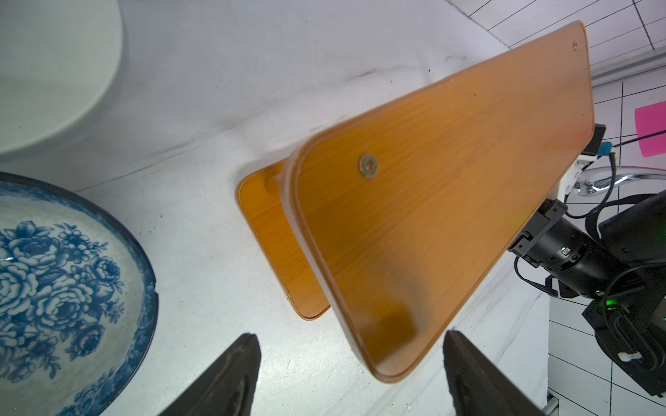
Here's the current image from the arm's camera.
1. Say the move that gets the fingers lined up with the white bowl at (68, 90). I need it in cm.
left 16.6; up 8.4
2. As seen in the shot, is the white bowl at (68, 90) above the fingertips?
yes
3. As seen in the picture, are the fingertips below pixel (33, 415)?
no
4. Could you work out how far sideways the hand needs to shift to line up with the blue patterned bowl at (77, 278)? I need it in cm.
left 15.7
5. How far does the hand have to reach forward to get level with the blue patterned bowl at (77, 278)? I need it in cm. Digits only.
4.3
